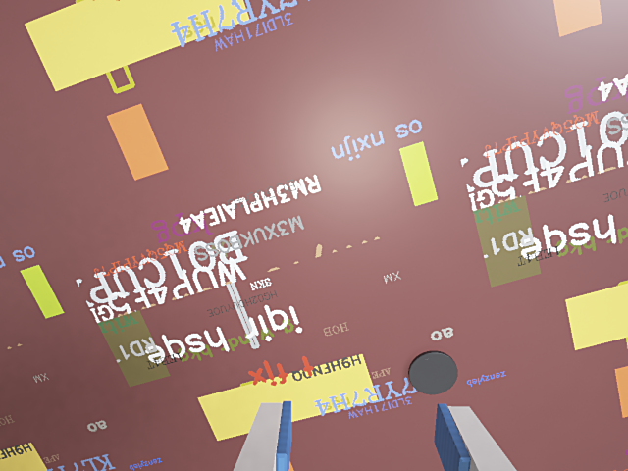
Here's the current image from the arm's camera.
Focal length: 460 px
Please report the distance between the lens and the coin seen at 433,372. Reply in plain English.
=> The photo places the coin seen at 433,372 at a depth of 18.6 cm.
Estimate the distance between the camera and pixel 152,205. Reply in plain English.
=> The distance between the camera and pixel 152,205 comes out to 17.2 cm.
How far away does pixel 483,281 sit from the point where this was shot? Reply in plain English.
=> Pixel 483,281 is at a depth of 17.6 cm.
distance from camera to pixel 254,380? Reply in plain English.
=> The z-distance from the camera to pixel 254,380 is 19.3 cm.
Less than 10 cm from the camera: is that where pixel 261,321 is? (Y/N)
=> N
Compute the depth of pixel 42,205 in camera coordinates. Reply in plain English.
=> From the viewpoint of this photo, pixel 42,205 is 17.4 cm away.
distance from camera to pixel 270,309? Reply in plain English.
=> The z-distance from the camera to pixel 270,309 is 18.3 cm.
